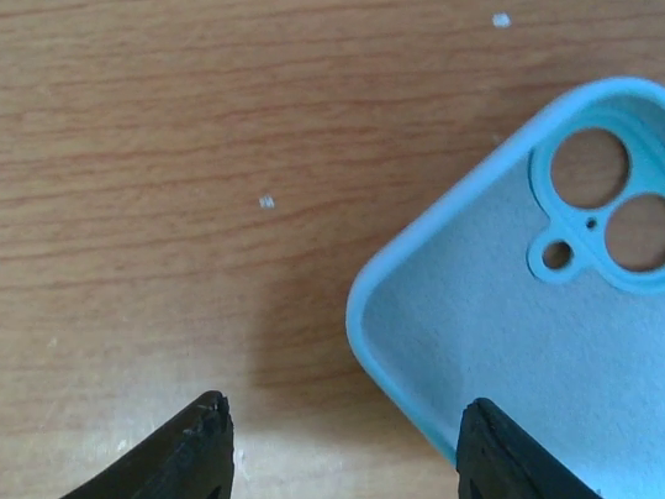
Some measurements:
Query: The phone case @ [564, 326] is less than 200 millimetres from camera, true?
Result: yes
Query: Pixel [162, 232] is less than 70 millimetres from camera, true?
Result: no
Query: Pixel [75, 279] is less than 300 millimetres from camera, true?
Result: yes
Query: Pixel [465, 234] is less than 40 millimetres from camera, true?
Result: no
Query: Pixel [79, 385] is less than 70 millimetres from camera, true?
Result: no
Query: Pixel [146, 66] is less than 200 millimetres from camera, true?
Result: yes
